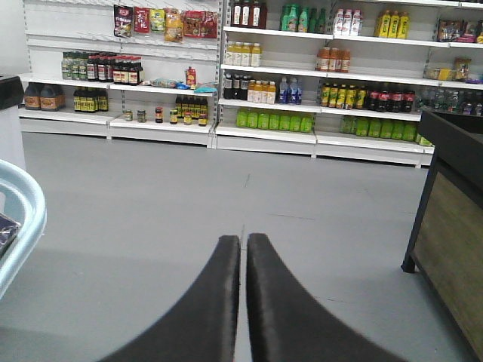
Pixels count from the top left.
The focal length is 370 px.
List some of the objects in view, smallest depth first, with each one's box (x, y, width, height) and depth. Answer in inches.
1. light blue round basket: [0, 160, 46, 139], 12.3 in
2. white store shelf: [334, 35, 116, 13], 118.9 in
3. white bottle: [340, 9, 12, 26], 119.0 in
4. white bottle: [333, 9, 11, 26], 119.3 in
5. yellow bottle: [388, 11, 12, 27], 119.4 in
6. yellow bottle: [378, 10, 13, 28], 119.7 in
7. yellow bottle: [397, 12, 13, 27], 120.1 in
8. white store shelf: [221, 64, 106, 14], 123.5 in
9. white store shelf: [321, 107, 100, 14], 125.7 in
10. green bottle: [315, 8, 10, 26], 127.3 in
11. white store shelf: [219, 98, 102, 15], 127.8 in
12. white bottle: [278, 77, 11, 27], 128.3 in
13. white store shelf: [109, 84, 105, 13], 128.3 in
14. red snack bag: [134, 7, 15, 26], 130.1 in
15. white store shelf: [19, 73, 93, 16], 132.0 in
16. green bottle: [258, 112, 11, 18], 132.7 in
17. green bottle: [248, 111, 10, 17], 133.2 in
18. green bottle: [236, 109, 12, 18], 134.1 in
19. white store shelf: [19, 109, 100, 17], 134.6 in

